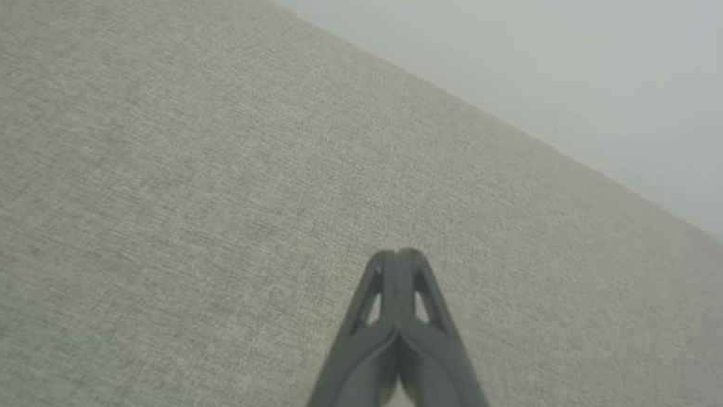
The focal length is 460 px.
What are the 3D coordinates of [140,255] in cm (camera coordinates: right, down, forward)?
(-8.7, 2.1, 19.0)

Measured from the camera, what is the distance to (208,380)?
0.167m

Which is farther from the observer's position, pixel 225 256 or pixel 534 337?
pixel 534 337

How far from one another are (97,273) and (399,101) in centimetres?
25.7

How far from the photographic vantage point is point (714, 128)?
1.957ft

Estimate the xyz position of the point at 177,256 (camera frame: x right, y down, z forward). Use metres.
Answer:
(-0.075, 0.022, 0.195)

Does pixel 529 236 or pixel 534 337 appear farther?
pixel 529 236

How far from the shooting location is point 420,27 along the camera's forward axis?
0.606 m

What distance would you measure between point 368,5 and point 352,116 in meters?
0.342

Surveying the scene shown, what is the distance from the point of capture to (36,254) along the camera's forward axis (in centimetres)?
17.7

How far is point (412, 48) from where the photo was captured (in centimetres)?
62.5

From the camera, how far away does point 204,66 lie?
300mm

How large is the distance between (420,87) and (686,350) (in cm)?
29.6

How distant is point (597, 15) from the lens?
551mm

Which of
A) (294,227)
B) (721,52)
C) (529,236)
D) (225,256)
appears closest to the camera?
(225,256)

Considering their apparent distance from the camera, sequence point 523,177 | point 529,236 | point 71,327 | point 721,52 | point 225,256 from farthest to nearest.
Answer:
point 721,52 > point 523,177 > point 529,236 > point 225,256 > point 71,327

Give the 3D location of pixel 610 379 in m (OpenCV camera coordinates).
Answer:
(0.136, 0.097, 0.233)

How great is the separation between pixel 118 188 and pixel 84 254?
0.037m

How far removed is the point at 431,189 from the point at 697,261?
28.0cm

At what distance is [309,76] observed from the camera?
13.58 inches

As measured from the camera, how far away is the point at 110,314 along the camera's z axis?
0.560 feet

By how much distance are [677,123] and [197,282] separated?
0.675 m

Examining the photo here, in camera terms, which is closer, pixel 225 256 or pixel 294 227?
pixel 225 256
